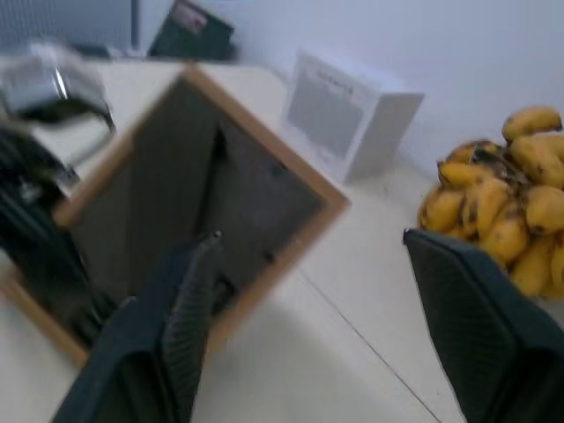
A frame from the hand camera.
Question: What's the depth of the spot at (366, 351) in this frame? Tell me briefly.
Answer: The spot at (366, 351) has a depth from the camera of 31 cm.

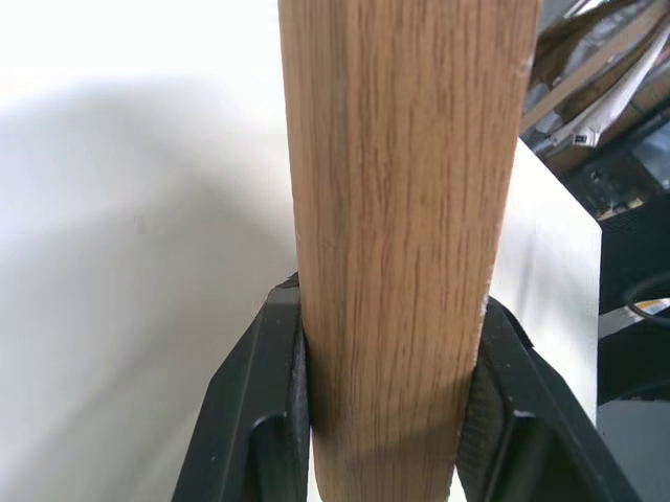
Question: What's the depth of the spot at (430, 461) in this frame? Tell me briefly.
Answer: The spot at (430, 461) has a depth from the camera of 7 cm.

